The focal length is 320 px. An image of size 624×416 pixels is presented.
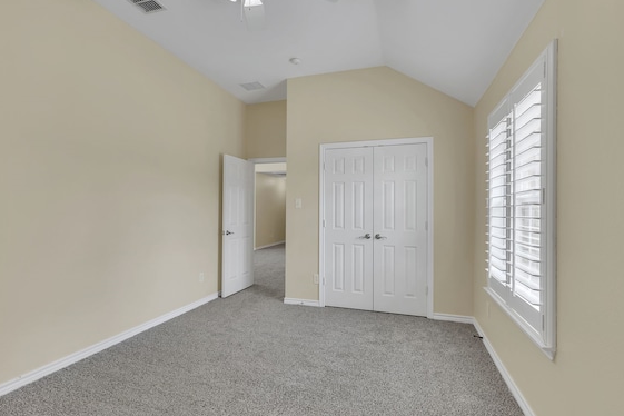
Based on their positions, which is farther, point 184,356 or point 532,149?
point 184,356

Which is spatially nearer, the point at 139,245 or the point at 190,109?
the point at 139,245

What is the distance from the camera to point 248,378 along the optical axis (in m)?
2.25

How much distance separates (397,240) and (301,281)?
4.27 feet

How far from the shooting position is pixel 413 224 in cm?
373

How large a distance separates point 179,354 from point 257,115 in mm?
3700

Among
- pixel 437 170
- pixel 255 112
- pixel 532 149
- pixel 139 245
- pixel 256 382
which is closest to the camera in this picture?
pixel 532 149

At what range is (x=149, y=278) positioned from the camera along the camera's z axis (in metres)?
3.21

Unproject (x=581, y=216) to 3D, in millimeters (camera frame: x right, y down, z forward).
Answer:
(1128, 37, 1397)

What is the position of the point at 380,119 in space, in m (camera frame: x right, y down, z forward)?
(0.81, -1.05, 3.86)

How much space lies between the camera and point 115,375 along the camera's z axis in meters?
2.24

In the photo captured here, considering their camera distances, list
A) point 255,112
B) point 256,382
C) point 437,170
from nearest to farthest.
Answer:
point 256,382, point 437,170, point 255,112

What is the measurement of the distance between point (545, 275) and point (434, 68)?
7.68ft

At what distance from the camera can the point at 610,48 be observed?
4.02ft

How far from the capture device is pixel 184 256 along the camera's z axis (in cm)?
372

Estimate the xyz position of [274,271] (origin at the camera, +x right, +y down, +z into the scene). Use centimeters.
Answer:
(-76, 127, 622)

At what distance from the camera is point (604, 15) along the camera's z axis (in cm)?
126

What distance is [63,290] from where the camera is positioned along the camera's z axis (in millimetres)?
2355

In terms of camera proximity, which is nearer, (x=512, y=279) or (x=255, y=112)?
(x=512, y=279)

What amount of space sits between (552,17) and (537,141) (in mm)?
619

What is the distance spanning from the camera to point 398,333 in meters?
3.20

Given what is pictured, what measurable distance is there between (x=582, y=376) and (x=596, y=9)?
148 cm

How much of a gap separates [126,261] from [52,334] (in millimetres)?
801
